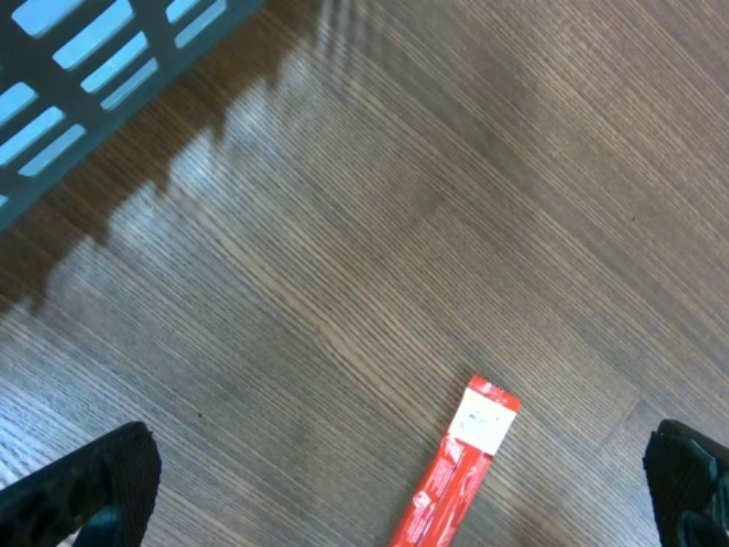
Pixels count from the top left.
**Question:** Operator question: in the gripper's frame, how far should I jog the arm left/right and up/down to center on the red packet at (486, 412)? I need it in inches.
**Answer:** Right: 1.7 inches, down: 4.2 inches.

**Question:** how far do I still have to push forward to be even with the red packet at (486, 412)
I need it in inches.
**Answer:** 5.1 inches.

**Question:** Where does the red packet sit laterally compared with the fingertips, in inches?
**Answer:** Right: 1.7 inches.

